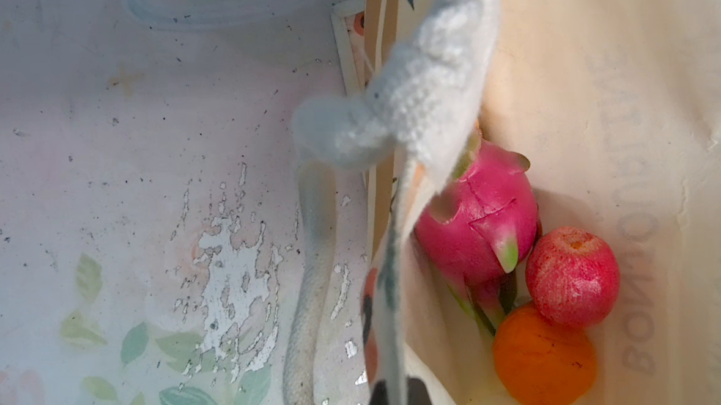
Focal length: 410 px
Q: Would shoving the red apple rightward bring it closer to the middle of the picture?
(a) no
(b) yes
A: a
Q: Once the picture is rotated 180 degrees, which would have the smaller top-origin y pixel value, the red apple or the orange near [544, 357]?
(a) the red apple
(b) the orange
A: b
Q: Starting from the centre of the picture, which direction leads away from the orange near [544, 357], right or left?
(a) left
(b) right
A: a
